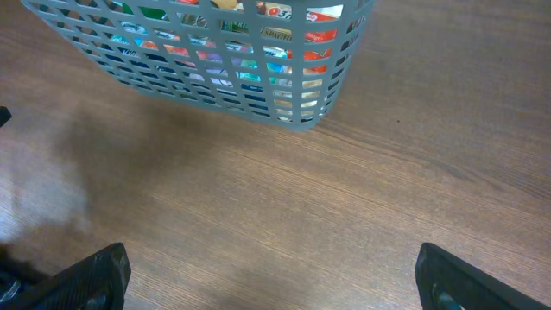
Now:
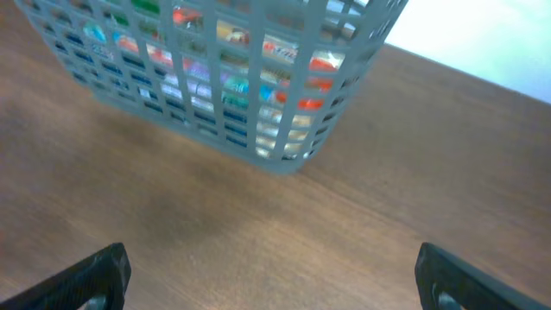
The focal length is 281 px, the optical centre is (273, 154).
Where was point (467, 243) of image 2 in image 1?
[475, 164]
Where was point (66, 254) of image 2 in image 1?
[158, 219]
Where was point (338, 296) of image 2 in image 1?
[360, 222]
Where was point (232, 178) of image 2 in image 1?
[264, 141]
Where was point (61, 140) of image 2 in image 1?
[126, 134]
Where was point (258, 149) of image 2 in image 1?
[280, 117]
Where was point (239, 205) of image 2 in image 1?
[273, 163]
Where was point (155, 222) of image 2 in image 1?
[212, 187]
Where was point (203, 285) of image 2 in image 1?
[257, 227]
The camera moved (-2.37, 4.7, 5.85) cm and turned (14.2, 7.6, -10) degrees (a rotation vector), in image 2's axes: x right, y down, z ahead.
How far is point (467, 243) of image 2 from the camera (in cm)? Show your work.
Same point in image 1: (475, 164)
Lens distortion: small
With the camera's turn undone = (475, 164) rotated by (-14.2, -7.6, 10) degrees = (422, 263)
Disparity in x = 422 − 467 = -45 px
Pixels from centre = 422 − 273 = 149 px
Depth = (focal length × move right − pixels from centre × move ahead) / disparity = (281 × (-2.37) − 149 × 5.85) / (-45) = (-665.97 − 871.65) / (-45) = -1537.62 / (-45) = 34.2 cm
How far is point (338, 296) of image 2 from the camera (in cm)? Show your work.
Same point in image 1: (360, 222)
Lens distortion: small
With the camera's turn undone = (360, 222) rotated by (-14.2, -7.6, 10) degrees = (307, 311)
Disparity in x = 307 − 338 = -31 px
Pixels from centre = 307 − 273 = 34 px
Depth = (focal length × move right − pixels from centre × move ahead) / disparity = (281 × (-2.37) − 34 × 5.85) / (-31) = (-665.97 − 198.9) / (-31) = -864.87 / (-31) = 27.9 cm
